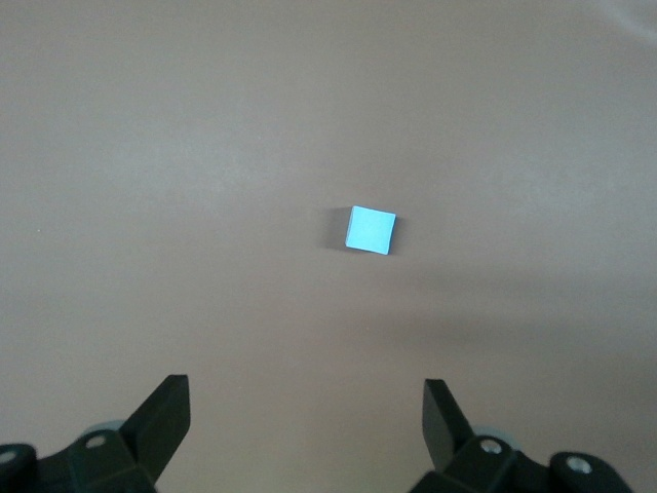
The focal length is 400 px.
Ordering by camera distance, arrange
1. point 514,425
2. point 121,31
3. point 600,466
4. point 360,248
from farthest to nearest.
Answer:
point 514,425, point 121,31, point 360,248, point 600,466

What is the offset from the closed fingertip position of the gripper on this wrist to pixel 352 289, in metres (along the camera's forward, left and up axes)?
(0.478, -0.044, 0.001)

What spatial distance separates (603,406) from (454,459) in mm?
714

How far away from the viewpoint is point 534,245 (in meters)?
0.635

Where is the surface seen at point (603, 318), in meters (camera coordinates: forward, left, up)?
(0.643, -0.443, -0.111)

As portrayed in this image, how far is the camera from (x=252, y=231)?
0.636 meters

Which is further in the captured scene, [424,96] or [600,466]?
[424,96]

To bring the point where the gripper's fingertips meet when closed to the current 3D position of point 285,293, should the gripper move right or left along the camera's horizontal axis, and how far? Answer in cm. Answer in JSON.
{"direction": "left", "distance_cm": 6.4}

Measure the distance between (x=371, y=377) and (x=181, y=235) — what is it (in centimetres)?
38.4

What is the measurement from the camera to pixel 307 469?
0.664 metres

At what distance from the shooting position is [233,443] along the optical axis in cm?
66.1

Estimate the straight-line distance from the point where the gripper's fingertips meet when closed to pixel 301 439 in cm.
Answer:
55.7

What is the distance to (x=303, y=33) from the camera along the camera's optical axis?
0.614 meters

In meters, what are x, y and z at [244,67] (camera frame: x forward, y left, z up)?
(0.618, 0.136, 0.287)

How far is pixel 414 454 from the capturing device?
66.0 centimetres

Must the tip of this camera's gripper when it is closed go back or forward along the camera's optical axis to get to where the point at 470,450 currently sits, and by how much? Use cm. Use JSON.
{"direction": "back", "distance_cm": 5.7}

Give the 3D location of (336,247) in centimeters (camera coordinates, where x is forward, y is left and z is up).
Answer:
(63.8, -0.7, 0.6)

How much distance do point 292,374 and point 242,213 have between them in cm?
27.4

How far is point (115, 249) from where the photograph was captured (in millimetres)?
638

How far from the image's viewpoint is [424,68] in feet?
2.025

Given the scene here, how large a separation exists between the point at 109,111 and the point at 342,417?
2.030ft

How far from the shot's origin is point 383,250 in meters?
0.579

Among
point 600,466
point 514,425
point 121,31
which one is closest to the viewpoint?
point 600,466

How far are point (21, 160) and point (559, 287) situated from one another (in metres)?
0.888

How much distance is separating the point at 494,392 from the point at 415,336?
163 mm

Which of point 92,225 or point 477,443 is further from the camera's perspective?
point 92,225

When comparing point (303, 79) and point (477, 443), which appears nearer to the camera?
point (477, 443)
